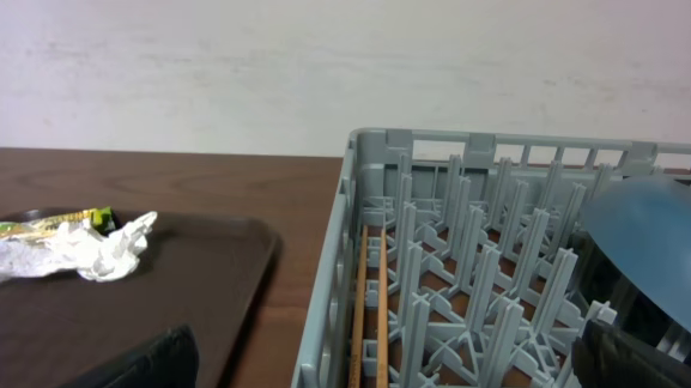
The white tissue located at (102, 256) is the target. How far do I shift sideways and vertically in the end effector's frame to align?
Left 25.1 cm and down 10.8 cm
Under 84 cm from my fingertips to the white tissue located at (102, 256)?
Yes
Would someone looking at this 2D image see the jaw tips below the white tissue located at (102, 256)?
Yes
